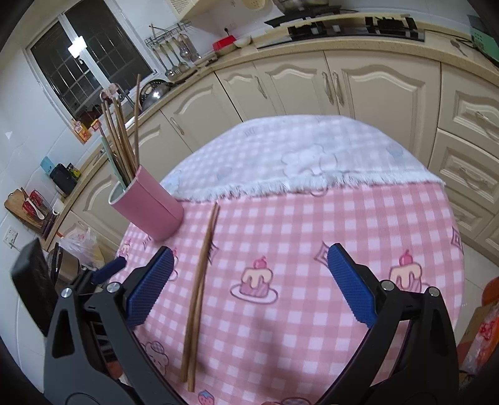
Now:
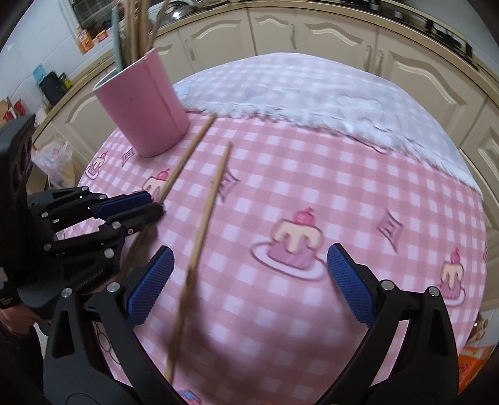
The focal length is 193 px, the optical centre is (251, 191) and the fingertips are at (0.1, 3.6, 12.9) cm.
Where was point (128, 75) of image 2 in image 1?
[130, 193]
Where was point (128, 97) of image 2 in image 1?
[134, 207]
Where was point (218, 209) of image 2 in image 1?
[209, 269]
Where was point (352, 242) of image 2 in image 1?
[295, 273]
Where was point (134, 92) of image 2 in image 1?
[137, 203]
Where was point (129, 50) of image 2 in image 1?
[123, 167]
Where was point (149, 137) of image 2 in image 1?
[157, 228]
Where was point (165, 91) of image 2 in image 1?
[158, 195]
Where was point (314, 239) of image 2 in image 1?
[267, 276]
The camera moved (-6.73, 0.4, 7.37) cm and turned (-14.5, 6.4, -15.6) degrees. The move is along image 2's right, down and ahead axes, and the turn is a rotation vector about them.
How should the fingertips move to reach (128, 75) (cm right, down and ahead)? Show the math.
Match in image 1: (130, 193)
Lens distortion: too large to triangulate
Depth by eye ~ 12.3 cm
Right of the camera ~ -11.0 cm
Down from the camera ~ -10.5 cm
Offset = (right, down, depth) - fingertips = (-11.0, -10.5, 12.3) - (0.1, 3.6, 12.9) = (-11.1, -14.1, -0.6) cm
Between the fingers? no
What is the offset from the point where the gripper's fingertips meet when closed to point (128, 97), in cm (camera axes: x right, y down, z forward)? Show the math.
Match in image 1: (134, 207)
Lens distortion: too large to triangulate
Depth by eye ~ 13.8 cm
Right of the camera ~ -11.6 cm
Down from the camera ~ -8.8 cm
Offset = (right, down, depth) - fingertips = (-11.6, -8.8, 13.8) - (0.1, 3.6, 12.9) = (-11.7, -12.4, 0.9) cm
Between the fingers? no
